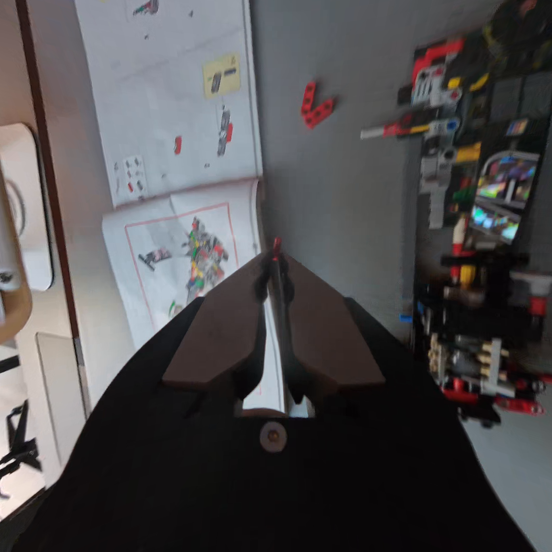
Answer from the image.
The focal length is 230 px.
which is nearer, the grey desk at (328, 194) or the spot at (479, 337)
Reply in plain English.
From the camera's viewpoint, the closer of the grey desk at (328, 194) and the spot at (479, 337) is the spot at (479, 337).
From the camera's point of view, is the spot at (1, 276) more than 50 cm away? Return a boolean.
false
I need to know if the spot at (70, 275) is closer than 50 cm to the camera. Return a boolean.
true
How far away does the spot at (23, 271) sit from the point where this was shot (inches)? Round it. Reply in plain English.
The spot at (23, 271) appears at a camera distance of 10 in.
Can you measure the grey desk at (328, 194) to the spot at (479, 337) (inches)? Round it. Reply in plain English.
The grey desk at (328, 194) and the spot at (479, 337) sit about 6 in from each other.
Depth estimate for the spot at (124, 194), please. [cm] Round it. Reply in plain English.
Relative to the camera, the spot at (124, 194) sits at a depth of 26 cm.
